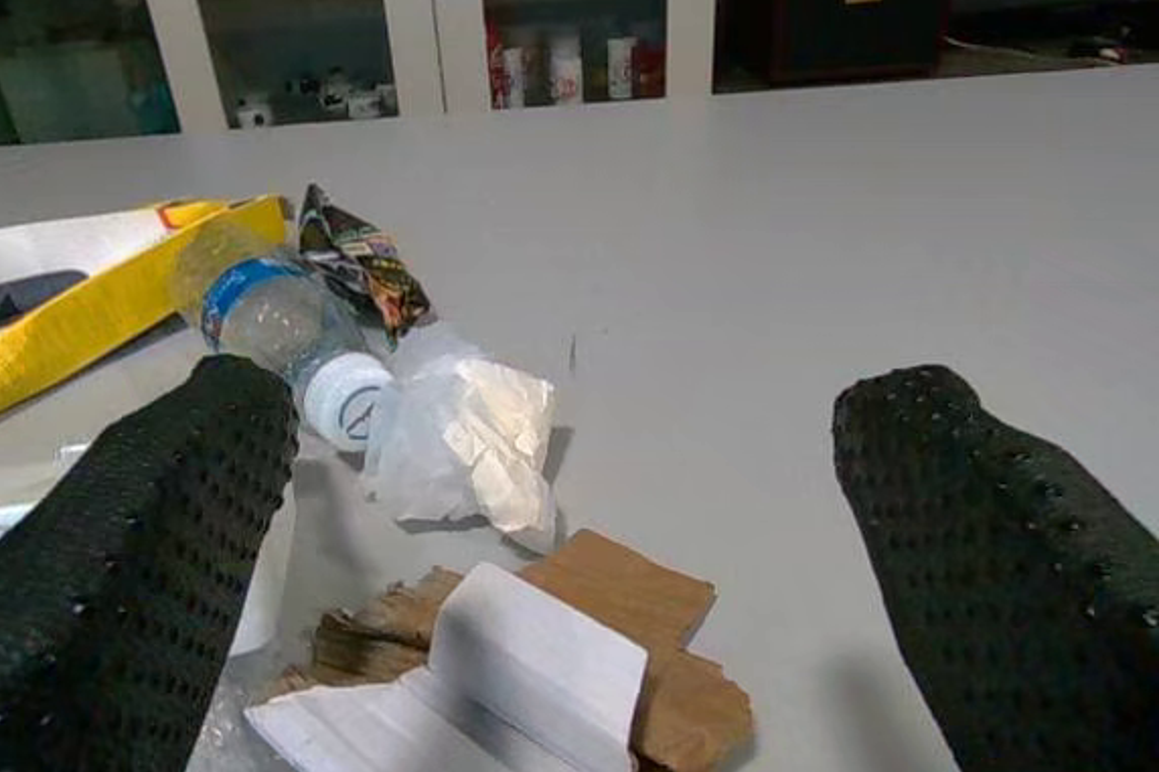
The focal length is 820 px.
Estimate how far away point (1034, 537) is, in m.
0.066
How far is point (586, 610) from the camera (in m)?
0.197
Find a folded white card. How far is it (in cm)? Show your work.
Location: (493, 689)
Edges: (292, 692), (637, 692)
Span in the image = 637 - 292 = 345 px
True span: about 6.7 cm
Distance from the camera = focal length * true span / span in the image = 820 * 6.7 / 345 = 15.9 cm
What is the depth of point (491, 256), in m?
0.422
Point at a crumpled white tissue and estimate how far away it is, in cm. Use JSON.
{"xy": [460, 438], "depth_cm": 22.4}
